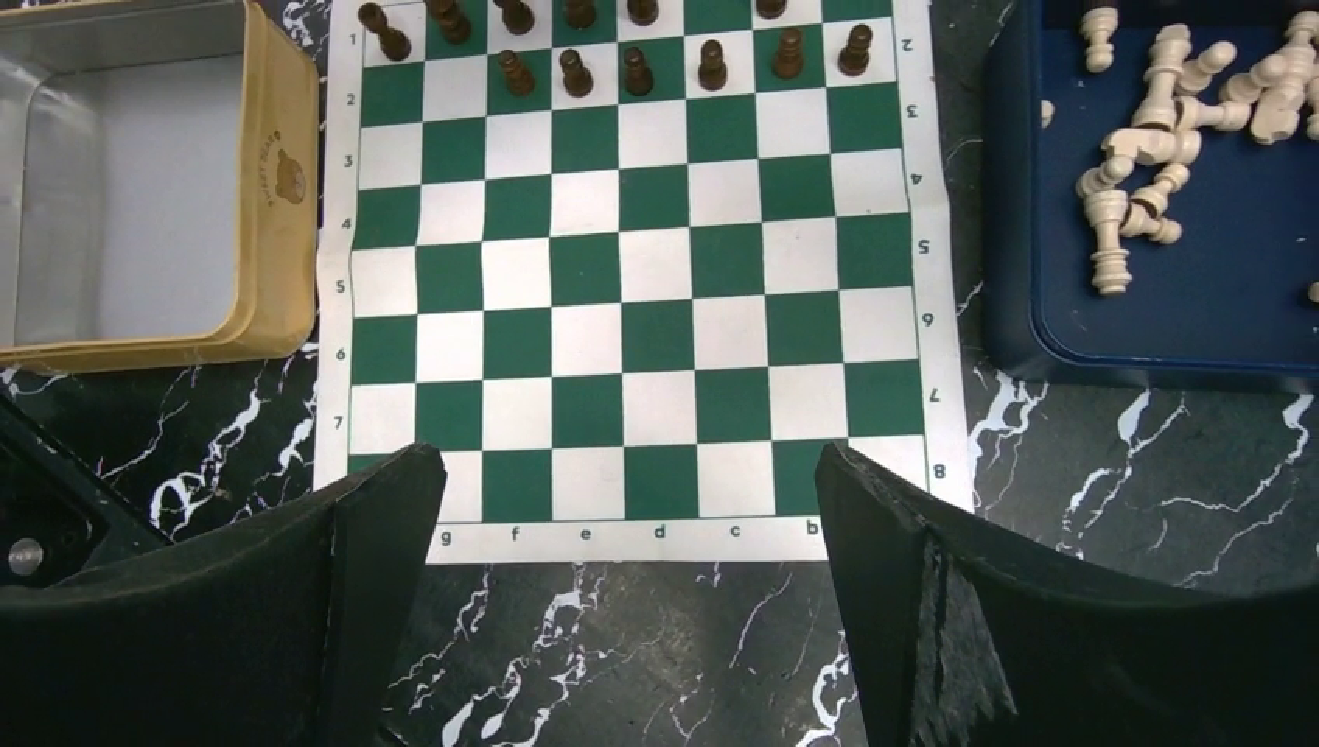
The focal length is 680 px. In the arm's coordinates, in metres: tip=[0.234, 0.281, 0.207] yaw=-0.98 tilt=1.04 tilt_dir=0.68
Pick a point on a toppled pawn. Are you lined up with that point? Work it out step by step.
Toppled pawn: at (854, 58)
Where the gripper would land if it went straight down: (693, 477)
Gap right in the picture ~ 0.087 m
Gap up in the picture ~ 0.212 m
Picture right, in the arm's axes = (cos(yaw), sin(yaw)) = (cos(-0.98), sin(-0.98)) = (0.557, -0.830)
Picture up, in the arm's axes = (-sin(yaw), cos(yaw)) = (0.830, 0.557)
Move = gap right * picture right + gap up * picture up = 0.087 * (0.557, -0.830) + 0.212 * (0.830, 0.557) = (0.224, 0.046) m
Goal = tip + move = (0.234, 0.281) + (0.224, 0.046) = (0.458, 0.327) m
Length of the move = sqrt(0.224**2 + 0.046**2) = 0.229 m
Lined up (within 0.02 m)? 0.229 >= 0.02, so no
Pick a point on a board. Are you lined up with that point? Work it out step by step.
Board: at (638, 276)
Where the gripper would land if it went straight down: (693, 477)
Gap right in the picture ~ -0.027 m
Gap up in the picture ~ 0.104 m
Picture right, in the arm's axes = (cos(yaw), sin(yaw)) = (cos(-0.98), sin(-0.98)) = (0.557, -0.830)
Picture up, in the arm's axes = (-sin(yaw), cos(yaw)) = (0.830, 0.557)
Move = gap right * picture right + gap up * picture up = -0.027 * (0.557, -0.830) + 0.104 * (0.830, 0.557) = (0.071, 0.080) m
Goal = tip + move = (0.234, 0.281) + (0.071, 0.080) = (0.305, 0.361) m
Length of the move = sqrt(0.071**2 + 0.080**2) = 0.107 m
Lined up (within 0.02 m)? 0.107 >= 0.02, so no
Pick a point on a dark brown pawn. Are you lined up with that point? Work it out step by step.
Dark brown pawn: at (395, 47)
Where the gripper would land if it went straight down: (693, 477)
Gap right in the picture ~ -0.162 m
Gap up in the picture ~ 0.239 m
Picture right, in the arm's axes = (cos(yaw), sin(yaw)) = (cos(-0.98), sin(-0.98)) = (0.557, -0.830)
Picture up, in the arm's axes = (-sin(yaw), cos(yaw)) = (0.830, 0.557)
Move = gap right * picture right + gap up * picture up = -0.162 * (0.557, -0.830) + 0.239 * (0.830, 0.557) = (0.108, 0.268) m
Goal = tip + move = (0.234, 0.281) + (0.108, 0.268) = (0.342, 0.549) m
Length of the move = sqrt(0.108**2 + 0.268**2) = 0.289 m
Lined up (within 0.02 m)? 0.289 >= 0.02, so no
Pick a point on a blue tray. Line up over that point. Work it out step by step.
Blue tray: at (1210, 322)
Where the gripper would land if it went straight down: (693, 477)
Gap right in the picture ~ 0.248 m
Gap up in the picture ~ 0.071 m
Picture right, in the arm's axes = (cos(yaw), sin(yaw)) = (cos(-0.98), sin(-0.98)) = (0.557, -0.830)
Picture up, in the arm's axes = (-sin(yaw), cos(yaw)) = (0.830, 0.557)
Move = gap right * picture right + gap up * picture up = 0.248 * (0.557, -0.830) + 0.071 * (0.830, 0.557) = (0.197, -0.166) m
Goal = tip + move = (0.234, 0.281) + (0.197, -0.166) = (0.431, 0.115) m
Length of the move = sqrt(0.197**2 + (-0.166)**2) = 0.258 m
Lined up already (within 0.02 m)? 0.258 >= 0.02, so no
